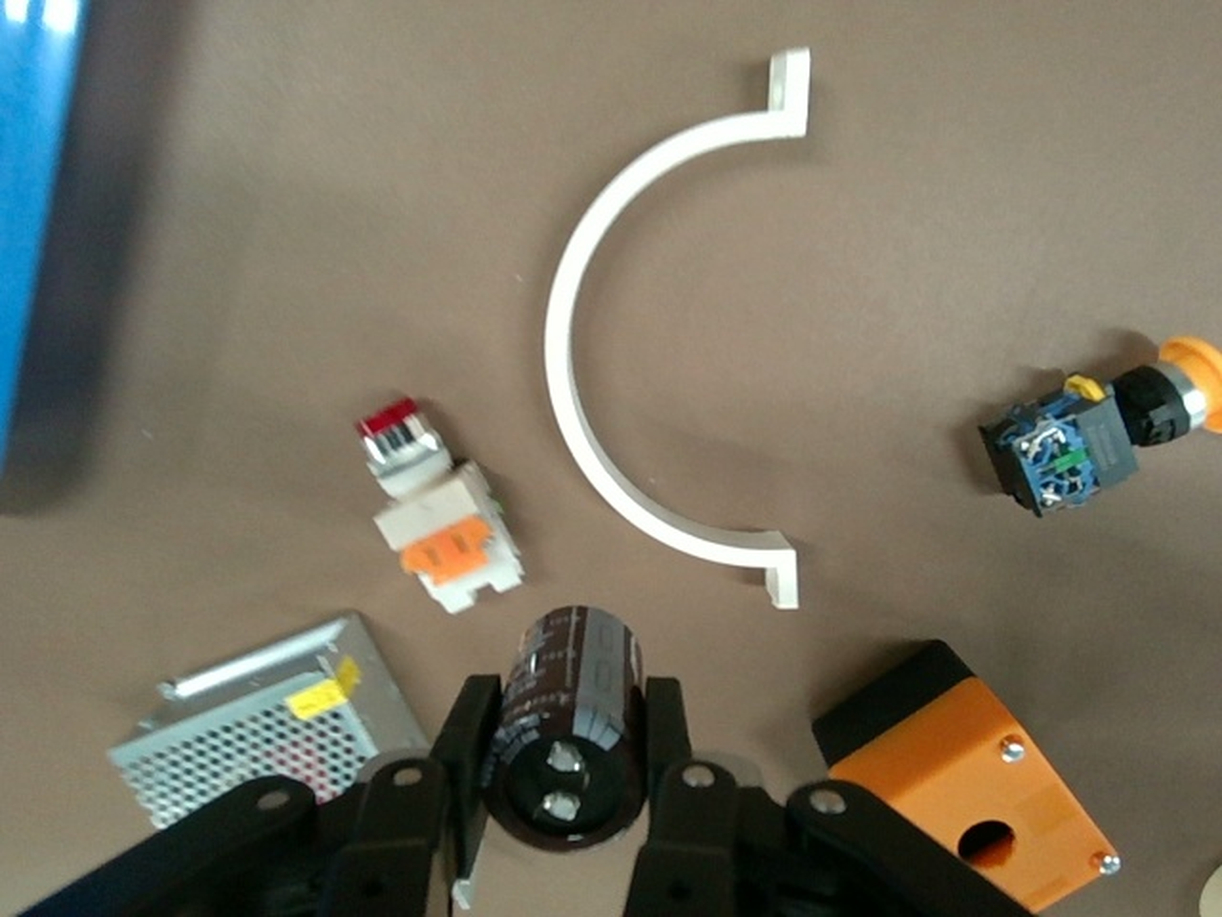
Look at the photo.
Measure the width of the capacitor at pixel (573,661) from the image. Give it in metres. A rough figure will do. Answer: Probably around 0.03 metres.
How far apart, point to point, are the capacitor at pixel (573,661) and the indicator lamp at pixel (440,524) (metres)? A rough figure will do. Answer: Close to 0.13 metres.
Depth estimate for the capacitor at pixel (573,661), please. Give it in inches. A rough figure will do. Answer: The capacitor at pixel (573,661) sits about 6 inches away.
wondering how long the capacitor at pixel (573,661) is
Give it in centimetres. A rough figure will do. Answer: Around 5 centimetres, longest side.
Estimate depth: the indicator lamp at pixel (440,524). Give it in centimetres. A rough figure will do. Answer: 27 centimetres from the camera.
